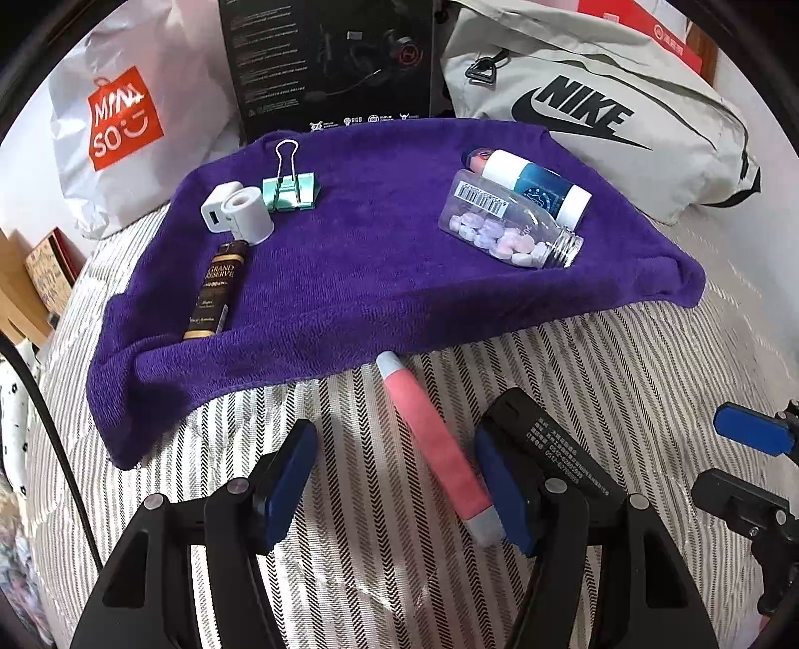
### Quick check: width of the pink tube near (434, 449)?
1.4cm

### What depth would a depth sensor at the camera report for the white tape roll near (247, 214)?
16.1cm

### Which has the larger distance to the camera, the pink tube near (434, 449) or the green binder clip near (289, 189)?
The green binder clip

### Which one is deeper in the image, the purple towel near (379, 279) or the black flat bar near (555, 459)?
The purple towel

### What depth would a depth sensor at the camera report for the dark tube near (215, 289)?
14.8cm

